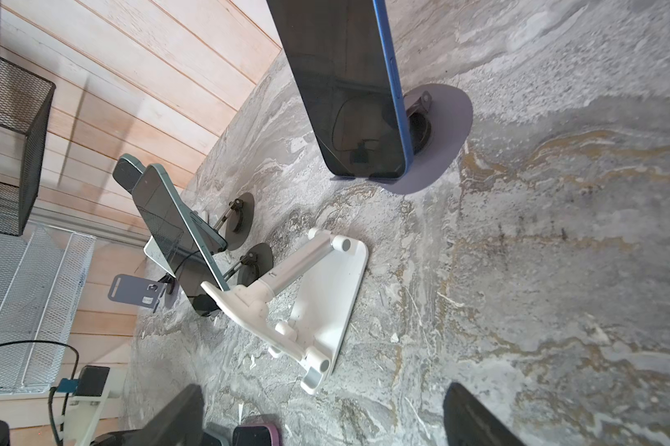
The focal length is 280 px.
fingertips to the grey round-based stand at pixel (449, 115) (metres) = 0.195
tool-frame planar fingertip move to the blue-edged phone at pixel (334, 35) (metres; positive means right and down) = (0.009, -0.112)
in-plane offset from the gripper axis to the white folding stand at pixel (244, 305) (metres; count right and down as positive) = (-0.049, 0.029)
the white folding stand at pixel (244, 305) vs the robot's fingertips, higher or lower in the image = higher
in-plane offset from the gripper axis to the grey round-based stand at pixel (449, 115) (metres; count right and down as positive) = (0.095, -0.074)
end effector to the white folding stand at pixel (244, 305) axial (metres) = 0.083
